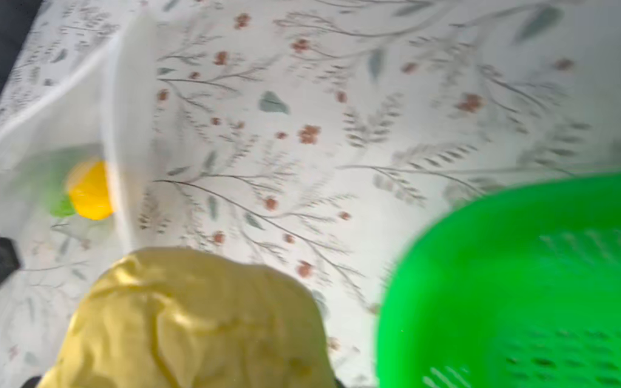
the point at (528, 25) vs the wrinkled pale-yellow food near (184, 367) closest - the wrinkled pale-yellow food near (184, 367)
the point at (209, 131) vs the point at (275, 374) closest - the point at (275, 374)
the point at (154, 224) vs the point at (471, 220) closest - the point at (471, 220)
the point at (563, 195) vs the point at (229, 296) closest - the point at (229, 296)
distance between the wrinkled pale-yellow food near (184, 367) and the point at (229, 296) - 14mm
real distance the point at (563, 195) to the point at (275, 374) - 157mm
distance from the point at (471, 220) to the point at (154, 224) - 269mm
